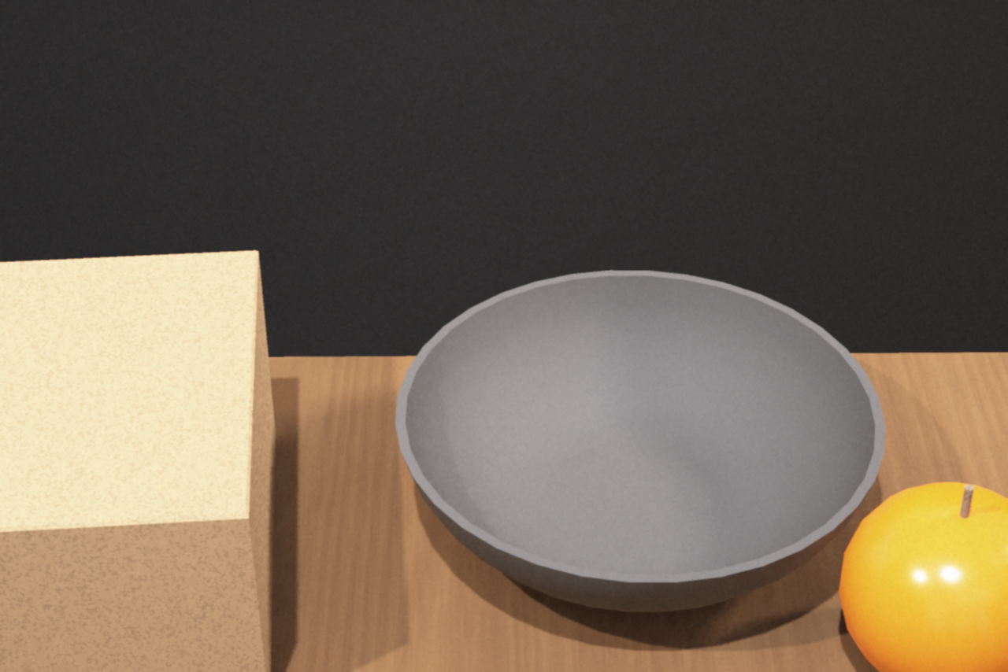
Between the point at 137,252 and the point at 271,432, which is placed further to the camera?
the point at 137,252

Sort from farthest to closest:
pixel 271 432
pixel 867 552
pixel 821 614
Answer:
pixel 271 432, pixel 821 614, pixel 867 552

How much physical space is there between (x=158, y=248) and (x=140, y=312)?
1.330 ft

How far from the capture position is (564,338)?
2.108 ft

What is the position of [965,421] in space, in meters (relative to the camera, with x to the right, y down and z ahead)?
(0.153, 0.028, 0.646)

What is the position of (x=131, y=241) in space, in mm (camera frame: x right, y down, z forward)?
(-185, -47, 966)

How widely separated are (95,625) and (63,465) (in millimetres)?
44

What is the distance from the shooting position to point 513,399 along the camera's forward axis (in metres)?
0.632

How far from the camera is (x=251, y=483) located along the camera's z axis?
0.517 m

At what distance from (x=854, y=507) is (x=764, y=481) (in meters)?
0.065

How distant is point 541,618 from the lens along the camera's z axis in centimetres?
57.4

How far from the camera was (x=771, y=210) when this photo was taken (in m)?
0.958

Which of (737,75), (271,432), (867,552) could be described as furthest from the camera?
(737,75)

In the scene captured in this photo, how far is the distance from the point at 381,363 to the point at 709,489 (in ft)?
0.419

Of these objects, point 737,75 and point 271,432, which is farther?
point 737,75

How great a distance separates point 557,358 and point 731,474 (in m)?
0.070

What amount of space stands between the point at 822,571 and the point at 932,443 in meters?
0.074

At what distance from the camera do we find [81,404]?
536mm

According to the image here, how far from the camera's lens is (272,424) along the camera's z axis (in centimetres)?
62.3

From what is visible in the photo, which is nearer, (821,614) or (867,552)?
(867,552)

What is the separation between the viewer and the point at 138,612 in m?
0.517

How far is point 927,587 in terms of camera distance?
0.517 metres

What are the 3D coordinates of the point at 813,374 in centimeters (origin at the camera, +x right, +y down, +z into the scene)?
(9.8, 1.2, 61.7)
